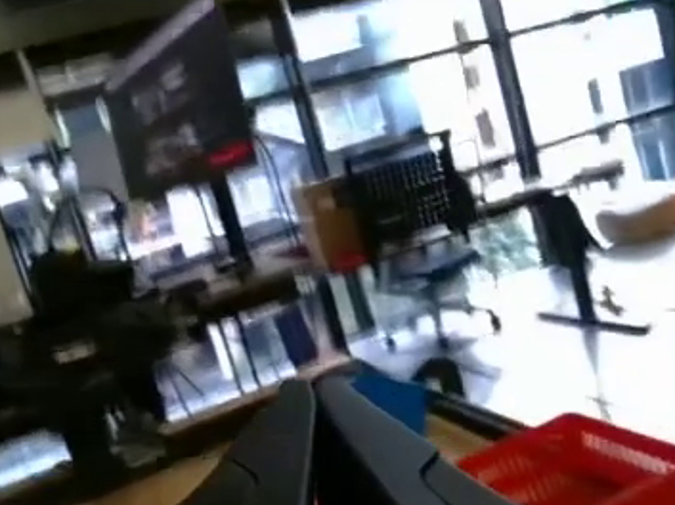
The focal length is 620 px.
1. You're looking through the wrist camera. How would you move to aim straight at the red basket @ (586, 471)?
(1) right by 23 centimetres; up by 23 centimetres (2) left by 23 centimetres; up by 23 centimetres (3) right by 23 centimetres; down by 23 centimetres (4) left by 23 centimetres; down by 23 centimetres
3
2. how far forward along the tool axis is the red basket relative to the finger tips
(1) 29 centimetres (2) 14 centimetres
1
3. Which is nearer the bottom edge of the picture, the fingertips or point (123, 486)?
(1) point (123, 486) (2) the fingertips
1
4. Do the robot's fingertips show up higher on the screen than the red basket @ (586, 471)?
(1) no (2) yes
2
